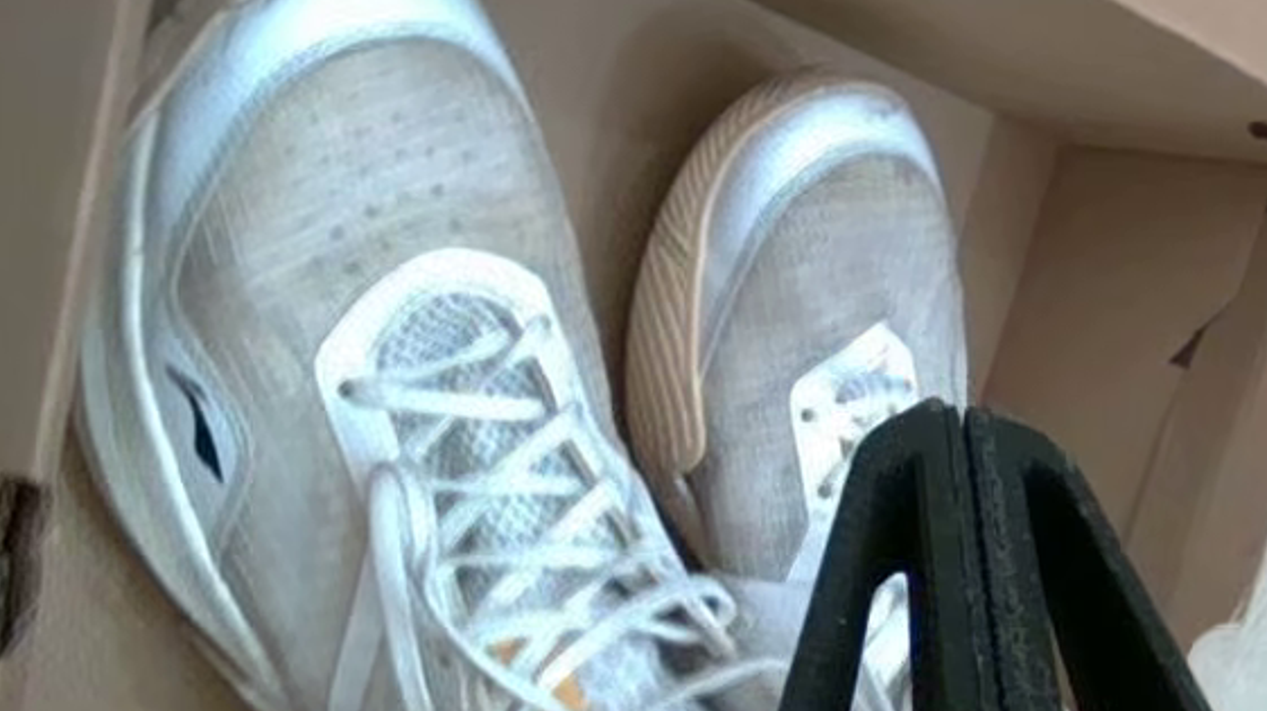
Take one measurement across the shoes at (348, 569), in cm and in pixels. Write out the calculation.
Real size: about 9.6 cm
Edges: (197, 633), (626, 454)
Apparent size = sqrt((626 - 197)^2 + (633 - 454)^2) = 465 px
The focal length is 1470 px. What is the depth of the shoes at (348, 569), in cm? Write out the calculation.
Distance = focal length * real size / apparent size = 1470 * 9.6 / 465 = 30.3 cm
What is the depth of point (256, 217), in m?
0.270
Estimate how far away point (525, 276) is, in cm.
29.7
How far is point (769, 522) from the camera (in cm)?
36.8
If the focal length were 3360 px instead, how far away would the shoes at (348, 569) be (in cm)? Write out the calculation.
Distance = focal length * real size / apparent size = 3360 * 9.6 / 465 = 69.4 cm
